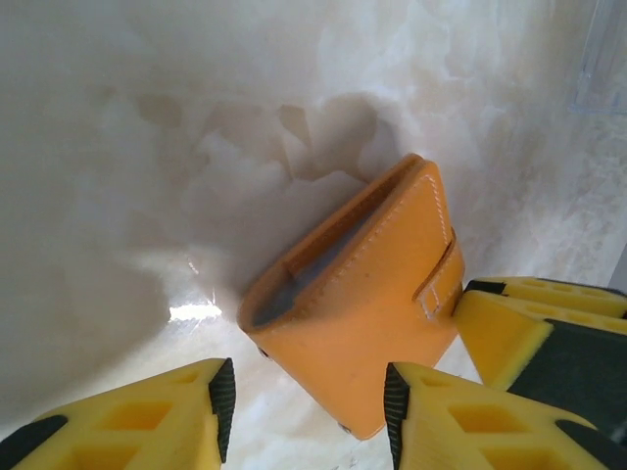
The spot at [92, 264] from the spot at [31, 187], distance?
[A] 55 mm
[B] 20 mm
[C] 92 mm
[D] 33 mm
[B]
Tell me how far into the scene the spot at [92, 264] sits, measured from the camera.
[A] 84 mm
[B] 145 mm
[A]
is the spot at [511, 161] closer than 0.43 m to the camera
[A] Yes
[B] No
[A]
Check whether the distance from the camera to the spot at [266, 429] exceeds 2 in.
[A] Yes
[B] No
[A]
